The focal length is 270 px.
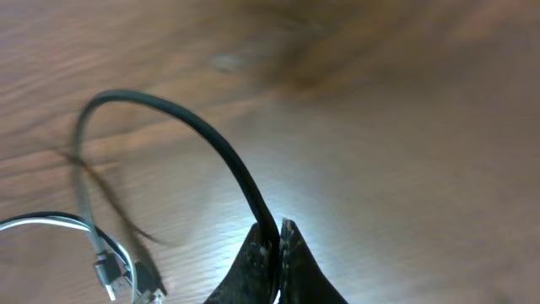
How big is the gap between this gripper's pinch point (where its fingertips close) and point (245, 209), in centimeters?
11.8

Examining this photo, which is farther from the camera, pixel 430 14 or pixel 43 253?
pixel 43 253

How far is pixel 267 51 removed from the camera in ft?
0.65

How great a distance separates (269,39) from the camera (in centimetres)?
19.8

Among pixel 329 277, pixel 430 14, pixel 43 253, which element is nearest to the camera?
pixel 430 14

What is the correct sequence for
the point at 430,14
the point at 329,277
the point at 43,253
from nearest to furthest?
the point at 430,14 → the point at 329,277 → the point at 43,253

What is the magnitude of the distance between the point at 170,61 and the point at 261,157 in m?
0.10

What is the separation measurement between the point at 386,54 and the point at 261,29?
9.0 centimetres

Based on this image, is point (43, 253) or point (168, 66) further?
point (43, 253)

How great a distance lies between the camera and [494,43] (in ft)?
0.60

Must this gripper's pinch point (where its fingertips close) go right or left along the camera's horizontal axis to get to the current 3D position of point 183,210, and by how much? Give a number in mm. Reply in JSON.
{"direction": "left", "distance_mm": 66}

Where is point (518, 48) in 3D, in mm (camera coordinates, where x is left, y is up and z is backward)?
(-169, 69, -183)

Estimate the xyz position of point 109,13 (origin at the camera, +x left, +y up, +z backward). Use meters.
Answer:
(0.121, 0.105, -0.207)

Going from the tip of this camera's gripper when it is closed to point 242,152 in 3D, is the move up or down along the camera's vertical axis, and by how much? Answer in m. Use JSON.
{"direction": "up", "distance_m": 0.034}

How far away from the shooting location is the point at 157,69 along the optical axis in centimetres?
20.7

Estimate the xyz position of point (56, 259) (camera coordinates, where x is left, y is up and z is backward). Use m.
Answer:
(0.180, -0.093, -0.231)

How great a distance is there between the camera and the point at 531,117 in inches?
7.32

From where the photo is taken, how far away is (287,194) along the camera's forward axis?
8.15 inches

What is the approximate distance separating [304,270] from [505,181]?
0.658 ft

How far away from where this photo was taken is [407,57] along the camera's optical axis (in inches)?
7.47

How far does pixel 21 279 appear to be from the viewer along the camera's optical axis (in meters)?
0.24

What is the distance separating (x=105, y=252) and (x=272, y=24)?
8.85 inches

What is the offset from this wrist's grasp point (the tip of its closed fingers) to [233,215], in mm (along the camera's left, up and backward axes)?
(26, -15, -118)

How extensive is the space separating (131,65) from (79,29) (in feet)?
0.16

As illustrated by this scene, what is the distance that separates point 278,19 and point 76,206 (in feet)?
0.72

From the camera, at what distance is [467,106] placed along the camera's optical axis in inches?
7.45
